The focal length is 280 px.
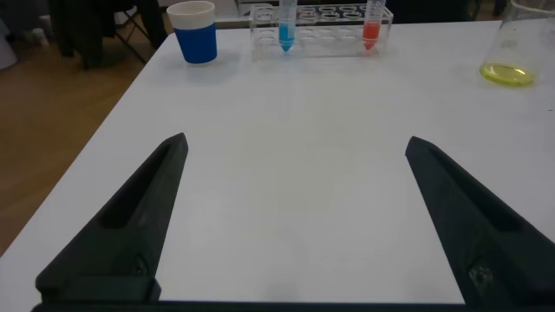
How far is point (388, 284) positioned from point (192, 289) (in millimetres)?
153

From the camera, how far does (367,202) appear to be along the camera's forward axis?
27.4 cm

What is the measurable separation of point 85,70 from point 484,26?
245.5 centimetres

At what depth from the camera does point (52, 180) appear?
129.4 centimetres

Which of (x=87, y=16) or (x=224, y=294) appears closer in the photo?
(x=224, y=294)

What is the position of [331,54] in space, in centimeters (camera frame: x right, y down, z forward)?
(10.7, -18.4, 50.9)

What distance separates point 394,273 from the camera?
223 millimetres

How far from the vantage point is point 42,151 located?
145.2cm

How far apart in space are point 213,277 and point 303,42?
0.421m

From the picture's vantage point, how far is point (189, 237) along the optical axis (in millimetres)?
252

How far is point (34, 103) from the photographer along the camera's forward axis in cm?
180.7

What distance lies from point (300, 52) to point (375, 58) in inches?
5.29

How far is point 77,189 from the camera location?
0.976 feet

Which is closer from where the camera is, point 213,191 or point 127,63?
point 213,191

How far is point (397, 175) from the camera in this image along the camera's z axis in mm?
298

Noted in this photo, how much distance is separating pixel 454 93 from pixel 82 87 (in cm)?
224.5

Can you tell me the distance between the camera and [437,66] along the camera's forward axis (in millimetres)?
471

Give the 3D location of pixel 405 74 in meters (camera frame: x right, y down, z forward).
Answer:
(0.217, -0.131, 0.455)

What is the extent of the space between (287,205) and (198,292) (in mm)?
109

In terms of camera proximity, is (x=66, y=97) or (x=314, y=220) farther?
(x=66, y=97)

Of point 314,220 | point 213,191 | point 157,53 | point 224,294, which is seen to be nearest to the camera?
point 224,294

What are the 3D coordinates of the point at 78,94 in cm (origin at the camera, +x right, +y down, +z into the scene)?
(-131.1, -41.1, 187.1)

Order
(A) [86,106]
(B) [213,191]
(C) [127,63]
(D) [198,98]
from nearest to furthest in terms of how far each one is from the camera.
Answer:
(B) [213,191], (D) [198,98], (A) [86,106], (C) [127,63]
